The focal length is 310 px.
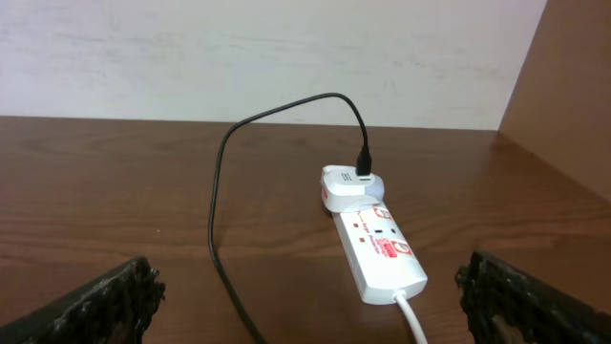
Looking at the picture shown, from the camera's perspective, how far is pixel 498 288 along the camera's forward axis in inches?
3.04

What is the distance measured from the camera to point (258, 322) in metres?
0.25

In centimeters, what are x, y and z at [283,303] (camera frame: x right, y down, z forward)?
(-1.7, 11.7, 27.2)

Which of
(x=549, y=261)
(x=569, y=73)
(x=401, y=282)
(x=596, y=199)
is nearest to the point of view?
(x=401, y=282)

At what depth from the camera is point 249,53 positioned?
0.53 meters

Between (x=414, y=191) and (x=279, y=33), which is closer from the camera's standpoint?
(x=414, y=191)

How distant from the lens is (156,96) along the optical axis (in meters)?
0.55

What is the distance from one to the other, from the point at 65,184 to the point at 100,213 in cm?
9.0

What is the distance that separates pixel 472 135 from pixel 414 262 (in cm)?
46.3

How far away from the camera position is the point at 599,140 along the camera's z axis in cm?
48.9

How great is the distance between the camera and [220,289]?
0.911ft

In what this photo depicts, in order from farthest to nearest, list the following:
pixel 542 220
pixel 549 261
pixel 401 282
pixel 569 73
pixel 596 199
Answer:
pixel 569 73 > pixel 596 199 > pixel 542 220 > pixel 549 261 > pixel 401 282

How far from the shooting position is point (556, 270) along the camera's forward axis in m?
0.34

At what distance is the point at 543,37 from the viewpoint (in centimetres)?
56.5

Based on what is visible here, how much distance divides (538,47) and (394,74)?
0.27m

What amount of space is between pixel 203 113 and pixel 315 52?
0.758ft

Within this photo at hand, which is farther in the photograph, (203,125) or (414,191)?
(203,125)

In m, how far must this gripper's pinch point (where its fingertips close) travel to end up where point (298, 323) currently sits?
0.19

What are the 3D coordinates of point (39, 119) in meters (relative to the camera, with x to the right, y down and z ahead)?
(-0.465, -0.090, 0.542)

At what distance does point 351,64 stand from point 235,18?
0.21 meters

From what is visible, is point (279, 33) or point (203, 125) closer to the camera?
point (279, 33)

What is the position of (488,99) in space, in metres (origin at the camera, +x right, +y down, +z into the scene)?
(0.385, -0.147, 0.638)

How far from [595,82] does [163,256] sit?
2.196 ft

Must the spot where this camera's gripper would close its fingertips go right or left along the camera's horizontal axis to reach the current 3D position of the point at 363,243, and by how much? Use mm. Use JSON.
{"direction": "right", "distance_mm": 61}

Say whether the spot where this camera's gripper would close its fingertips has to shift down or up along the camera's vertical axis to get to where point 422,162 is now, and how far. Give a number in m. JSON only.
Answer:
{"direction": "up", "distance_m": 0.048}

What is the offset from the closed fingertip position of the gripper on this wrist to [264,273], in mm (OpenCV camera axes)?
(-36, 64, 202)

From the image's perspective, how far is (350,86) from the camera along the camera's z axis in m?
0.58
